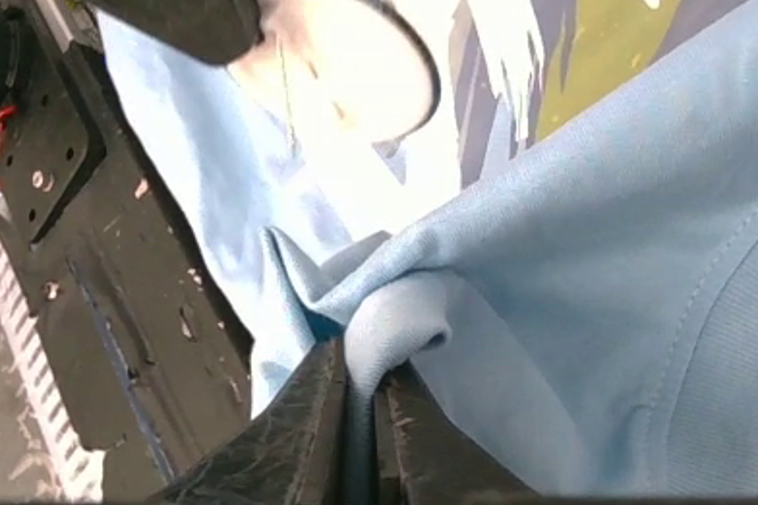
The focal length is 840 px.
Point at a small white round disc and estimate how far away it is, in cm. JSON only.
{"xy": [337, 68], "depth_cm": 14.3}
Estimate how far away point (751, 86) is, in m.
0.143
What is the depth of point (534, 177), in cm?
14.2
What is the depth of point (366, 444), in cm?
11.7
